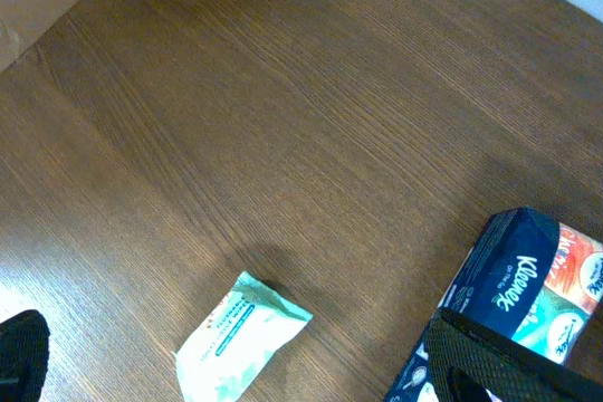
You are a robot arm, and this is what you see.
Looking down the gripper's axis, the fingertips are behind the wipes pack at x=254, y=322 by 14.6 cm.
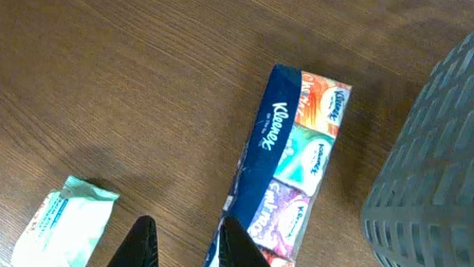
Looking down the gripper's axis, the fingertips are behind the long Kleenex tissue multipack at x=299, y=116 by 19.9 cm.
